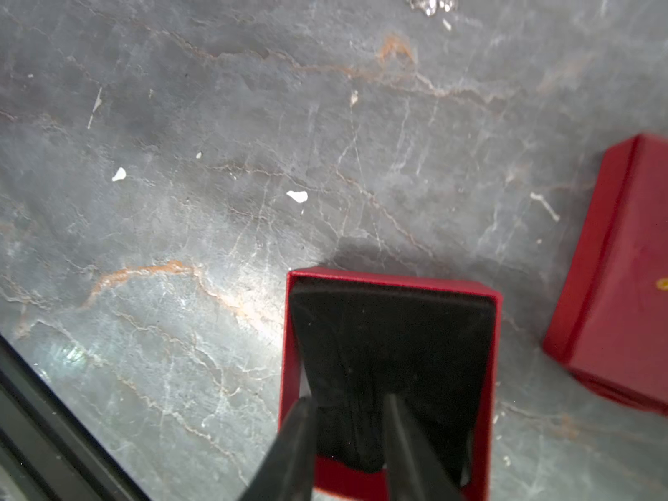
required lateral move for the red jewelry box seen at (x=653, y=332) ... right
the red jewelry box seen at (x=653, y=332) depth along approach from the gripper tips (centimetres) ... 1.4
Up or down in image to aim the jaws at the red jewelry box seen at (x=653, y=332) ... up
